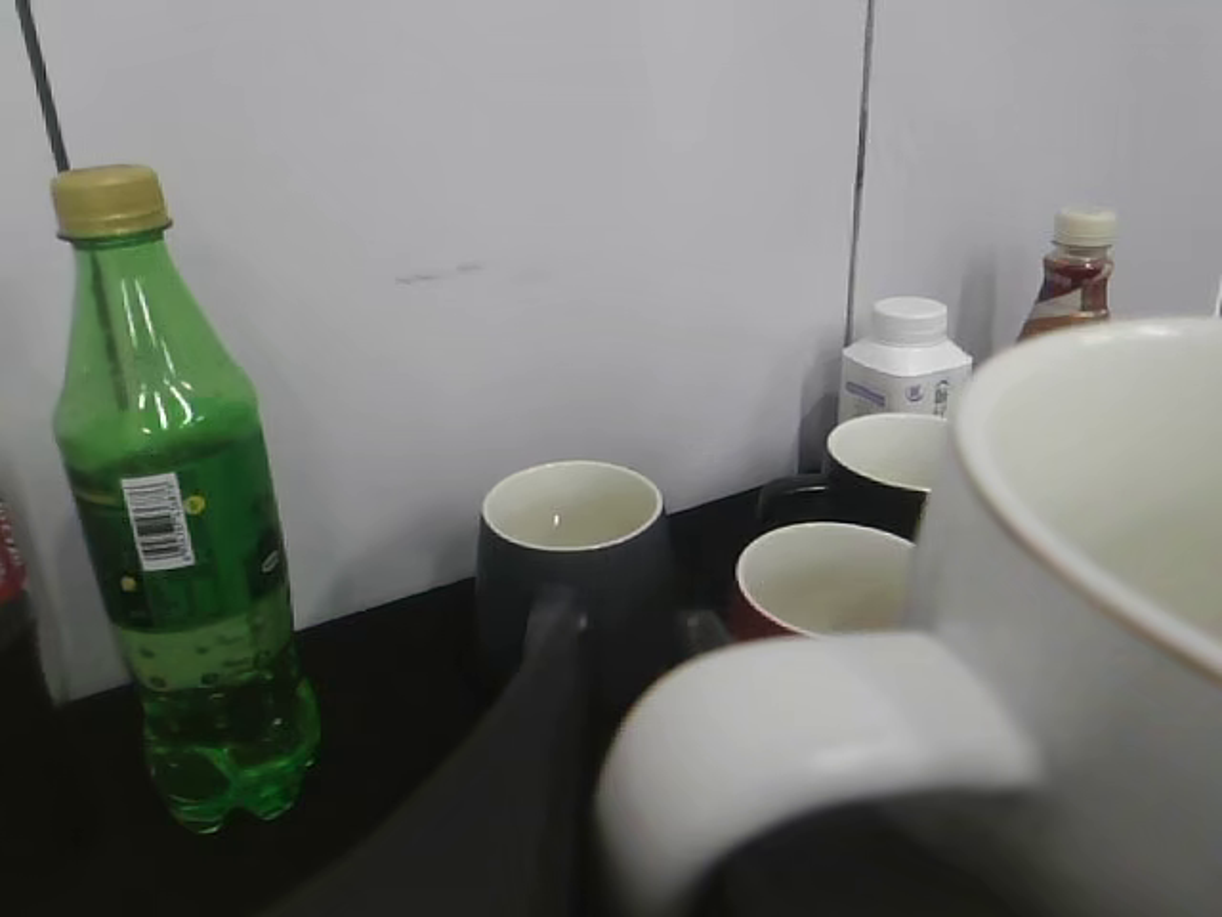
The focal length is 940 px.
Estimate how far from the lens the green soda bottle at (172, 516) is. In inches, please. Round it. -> Depth: 12 inches.
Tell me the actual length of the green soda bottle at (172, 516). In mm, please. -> It's 226 millimeters long.
